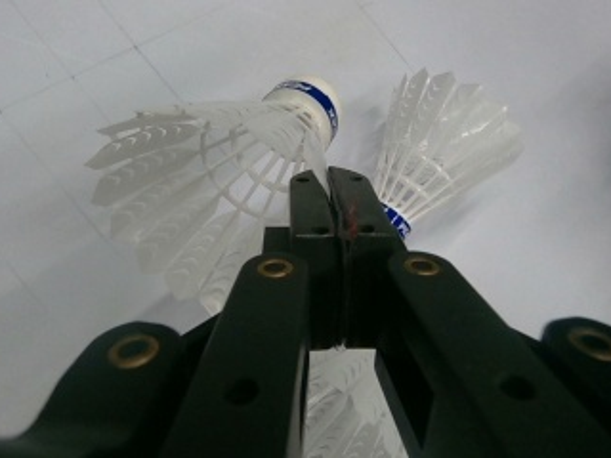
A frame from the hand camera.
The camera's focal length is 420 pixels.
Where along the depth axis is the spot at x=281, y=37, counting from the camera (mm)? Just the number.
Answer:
208
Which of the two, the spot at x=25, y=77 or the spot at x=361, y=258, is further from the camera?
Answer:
spot at x=25, y=77
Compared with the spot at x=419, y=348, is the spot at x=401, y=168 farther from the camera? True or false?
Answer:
True
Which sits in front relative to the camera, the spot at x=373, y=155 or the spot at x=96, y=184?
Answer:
spot at x=96, y=184
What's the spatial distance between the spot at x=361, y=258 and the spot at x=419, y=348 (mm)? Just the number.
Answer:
25
